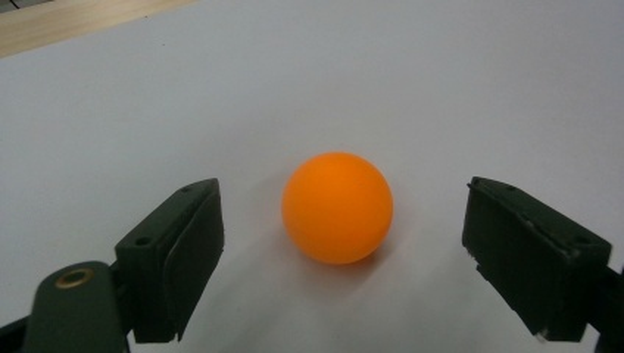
What's the z-distance of the orange ball at (337, 206) from the camera?
a: 0.15 metres
b: 0.10 metres
b
What's the z-distance of pixel (91, 246) from the camera?
a: 0.07 metres
b: 0.12 metres
b
What's the z-distance of pixel (536, 311) from the camera?
a: 0.01 metres
b: 0.15 metres
c: 0.07 metres
d: 0.03 metres
c
What's the z-distance of pixel (459, 77) from the camera?
a: 0.12 metres
b: 0.19 metres
b
